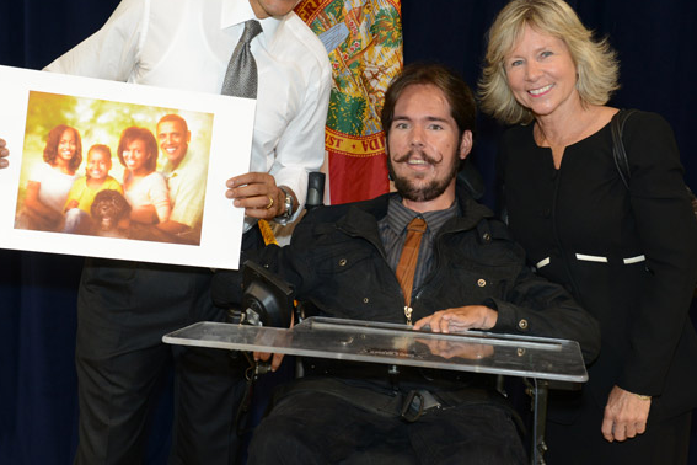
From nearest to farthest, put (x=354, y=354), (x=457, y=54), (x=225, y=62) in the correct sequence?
(x=354, y=354), (x=225, y=62), (x=457, y=54)

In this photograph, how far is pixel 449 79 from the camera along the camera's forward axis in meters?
2.64

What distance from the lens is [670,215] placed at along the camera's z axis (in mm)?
2220

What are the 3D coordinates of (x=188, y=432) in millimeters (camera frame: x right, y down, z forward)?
(-509, 636, 2846)

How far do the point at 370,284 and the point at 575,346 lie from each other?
0.64m

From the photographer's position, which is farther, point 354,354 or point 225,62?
point 225,62

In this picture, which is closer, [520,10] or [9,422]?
[520,10]

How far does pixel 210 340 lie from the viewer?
6.26 ft

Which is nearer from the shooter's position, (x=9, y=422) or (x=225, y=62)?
(x=225, y=62)

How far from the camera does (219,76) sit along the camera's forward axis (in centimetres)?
260

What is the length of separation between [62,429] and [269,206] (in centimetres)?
200

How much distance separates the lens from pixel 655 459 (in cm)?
241

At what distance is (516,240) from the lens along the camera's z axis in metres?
2.53

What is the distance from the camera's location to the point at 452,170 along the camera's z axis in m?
2.65

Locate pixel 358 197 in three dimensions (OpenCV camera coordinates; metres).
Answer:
(0.04, -0.14, 3.55)

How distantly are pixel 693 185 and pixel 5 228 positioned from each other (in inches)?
109

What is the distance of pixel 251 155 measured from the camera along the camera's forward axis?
261 cm

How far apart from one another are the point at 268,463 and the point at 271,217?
2.40 ft

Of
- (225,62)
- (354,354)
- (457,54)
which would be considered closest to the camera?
(354,354)

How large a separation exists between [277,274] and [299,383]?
0.33 metres

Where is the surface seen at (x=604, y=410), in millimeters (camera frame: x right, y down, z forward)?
(703, 487, 2403)

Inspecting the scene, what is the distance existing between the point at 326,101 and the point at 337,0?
76 centimetres

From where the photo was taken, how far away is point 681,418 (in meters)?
2.46
